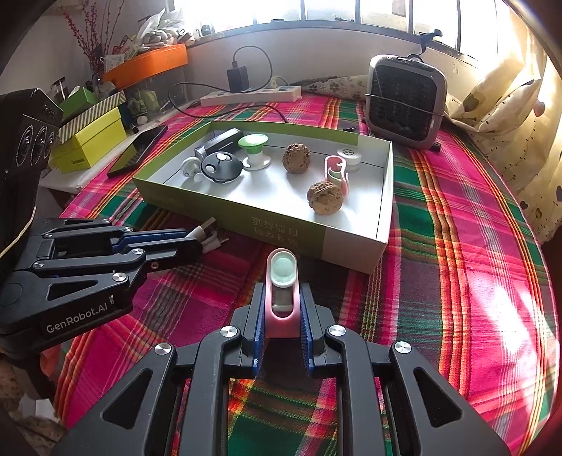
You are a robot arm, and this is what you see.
Operator: Consider the plaid cloth at (459, 285). Is the pink clip-like gadget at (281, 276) to its right or its left in the image?
Robot: left
Operator: Horizontally in the photo, is the path from the pink holder at (334, 165) to the plaid cloth at (459, 285) to the right or to the left?
Robot: right
Operator: On screen, is the pink clip-like gadget positioned down or up compared with the pink holder at (334, 165)?
Robot: down
Operator: Does moving the pink clip-like gadget to where the pink holder at (334, 165) is mean moving it farther from the camera or closer to the camera?
Robot: farther
Operator: Is the pink clip-like gadget more than 2 inches in width?
Robot: No
Operator: Looking at the pink holder at (334, 165), would the plaid cloth at (459, 285) have to come closer to the camera or go farther from it to end up there?
Robot: farther
Operator: In this photo, which way must the pink holder at (334, 165) travel vertically to reach the plaid cloth at (459, 285): up or down?
Robot: down
